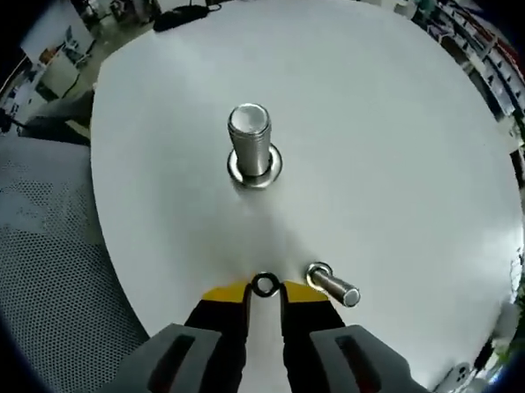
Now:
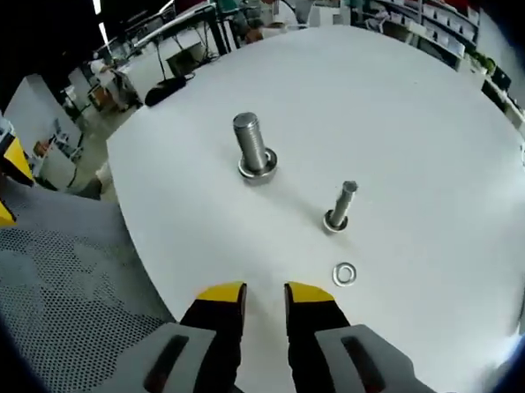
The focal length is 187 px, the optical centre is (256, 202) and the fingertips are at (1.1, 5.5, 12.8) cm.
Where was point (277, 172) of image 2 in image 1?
[278, 180]
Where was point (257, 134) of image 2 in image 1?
[263, 140]
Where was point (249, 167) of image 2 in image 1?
[242, 170]
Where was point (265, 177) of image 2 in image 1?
[261, 187]
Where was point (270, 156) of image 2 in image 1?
[274, 161]
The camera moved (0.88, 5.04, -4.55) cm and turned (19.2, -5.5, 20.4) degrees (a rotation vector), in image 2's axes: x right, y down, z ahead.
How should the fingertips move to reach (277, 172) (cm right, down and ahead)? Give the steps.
Match in image 1: (278, 180)
Lens distortion: small
Without the rotation = (278, 180) rotated by (-19.2, 5.5, -20.4) degrees = (299, 232)
Parallax in y = 232 - 172 = 60 px
Pixels from centre = 232 - 202 = 30 px
Depth = (focal length × move down - pixels from centre × move ahead) / parallax = (187 × 5.04 - 30 × (-4.55)) / 60 = (942.48 - (-136.5)) / 60 = 1078.98 / 60 = 18.0 cm
Right of the camera = (x - centre x) × depth / focal length = (277 - 256) × 18.0 / 187 = 2.0 cm
Down from the camera = (y - centre y) × depth / focal length = (172 - 202) × 18.0 / 187 = -2.9 cm
From the fingertips = (right, down, depth) - fingertips = (2.0, -2.9, 18.0) - (1.1, 5.5, 12.8) = (0.9, -8.4, 5.2) cm
If I closed now, would that point be between the fingertips? no
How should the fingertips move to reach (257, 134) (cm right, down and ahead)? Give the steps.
Match in image 1: (263, 140)
Lens distortion: small
Without the rotation = (263, 140) rotated by (-19.2, 5.5, -20.4) degrees = (270, 202)
Parallax in y = 202 - 134 = 68 px
Pixels from centre = 202 - 202 = 0 px
Depth = (focal length × move down - pixels from centre × move ahead) / parallax = (187 × 5.04 - 0 × (-4.55)) / 68 = (942.48 - 0) / 68 = 942.48 / 68 = 13.9 cm
Right of the camera ≈ 0.0 cm
Down from the camera ≈ -5.3 cm
From the fingertips = (right, down, depth) - fingertips = (0.0, -5.3, 13.9) - (1.1, 5.5, 12.8) = (-1.1, -10.8, 1.1) cm
If I closed now, would that point be between the fingertips? no
